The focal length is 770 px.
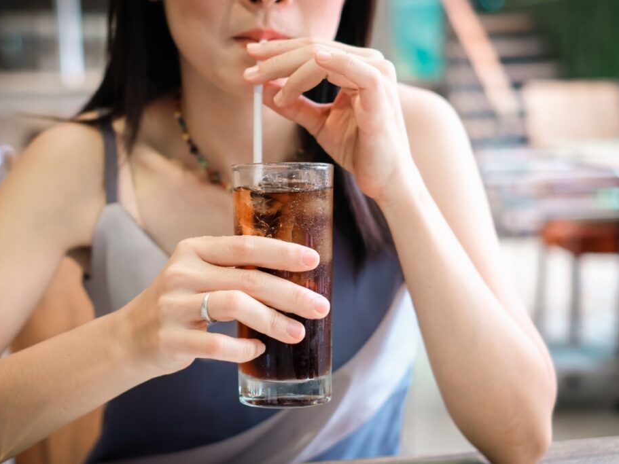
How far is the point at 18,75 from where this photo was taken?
799 centimetres

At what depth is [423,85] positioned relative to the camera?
8.41 m

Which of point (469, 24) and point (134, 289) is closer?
point (134, 289)

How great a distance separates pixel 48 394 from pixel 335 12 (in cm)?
72

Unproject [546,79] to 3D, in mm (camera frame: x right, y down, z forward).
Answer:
(3183, -2052, 10400)

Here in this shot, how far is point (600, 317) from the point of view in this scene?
5.52m

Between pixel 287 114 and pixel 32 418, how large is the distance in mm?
590

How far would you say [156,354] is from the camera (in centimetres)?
94

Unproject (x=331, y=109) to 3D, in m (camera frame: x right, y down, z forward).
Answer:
(0.03, -0.19, 1.22)

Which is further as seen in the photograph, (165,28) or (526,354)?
(165,28)

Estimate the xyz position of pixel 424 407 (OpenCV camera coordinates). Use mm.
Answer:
(597, 911, 4028)

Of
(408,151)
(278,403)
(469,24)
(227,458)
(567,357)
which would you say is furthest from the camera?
(469,24)

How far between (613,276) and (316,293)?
6.78 meters

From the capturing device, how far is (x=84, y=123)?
146 cm

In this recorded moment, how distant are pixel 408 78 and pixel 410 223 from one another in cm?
762

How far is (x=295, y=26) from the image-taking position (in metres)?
1.20

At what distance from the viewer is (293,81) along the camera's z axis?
1.11 metres

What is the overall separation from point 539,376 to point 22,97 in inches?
252

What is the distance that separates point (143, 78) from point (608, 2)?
959 centimetres

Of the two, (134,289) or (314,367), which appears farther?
(134,289)

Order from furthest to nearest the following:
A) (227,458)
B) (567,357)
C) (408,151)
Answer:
(567,357), (227,458), (408,151)

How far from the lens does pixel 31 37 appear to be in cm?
825

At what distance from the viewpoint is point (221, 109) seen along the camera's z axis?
1442 mm
